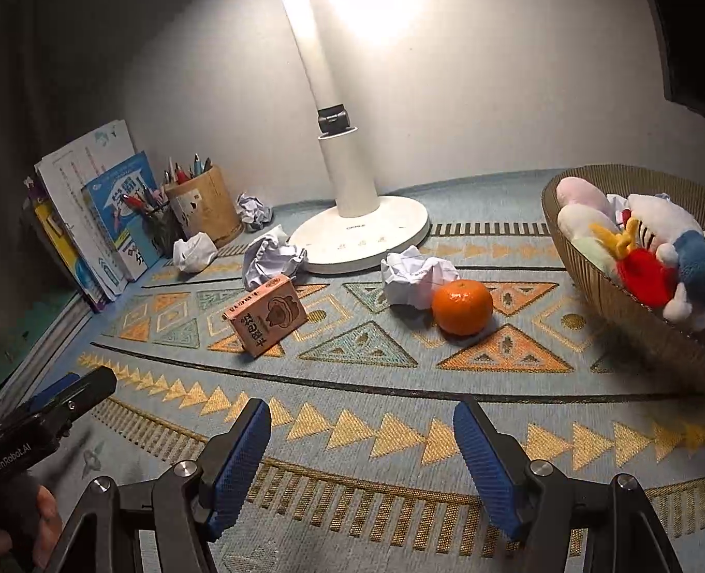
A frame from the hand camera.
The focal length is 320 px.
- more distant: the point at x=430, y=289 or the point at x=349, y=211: the point at x=349, y=211
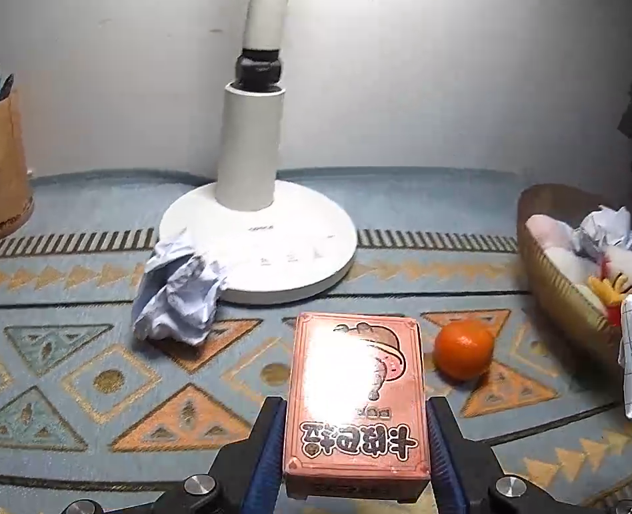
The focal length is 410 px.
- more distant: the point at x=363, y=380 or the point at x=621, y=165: the point at x=621, y=165
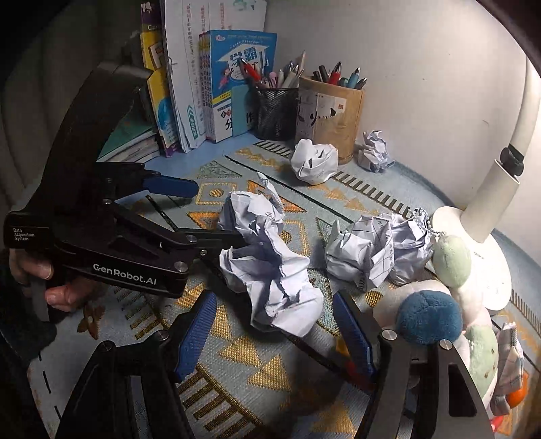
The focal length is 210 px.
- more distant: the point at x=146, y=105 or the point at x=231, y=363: the point at x=146, y=105
